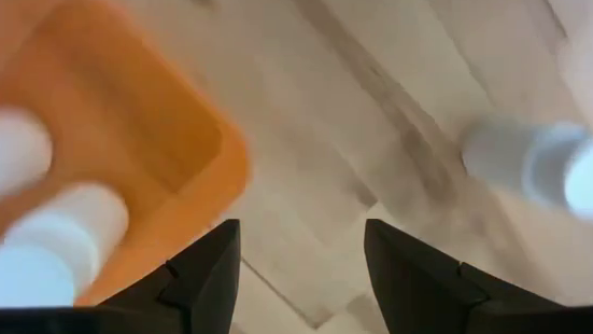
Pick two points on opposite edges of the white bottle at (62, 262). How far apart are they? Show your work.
Actual size ≈ 3.7 cm
Endpoints: (20, 221), (87, 287)
Size in the image = √((87 - 20)² + (287 - 221)²) = 94 px
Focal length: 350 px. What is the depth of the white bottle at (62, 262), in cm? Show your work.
Depth = focal length · actual size / size in the image = 350 · 3.7 / 94 = 13.8 cm
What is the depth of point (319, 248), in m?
0.22
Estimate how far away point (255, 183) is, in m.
0.20
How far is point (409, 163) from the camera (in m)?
0.21
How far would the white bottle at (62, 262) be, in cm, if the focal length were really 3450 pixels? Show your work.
Depth = focal length · actual size / size in the image = 3450 · 3.7 / 94 = 135.8 cm
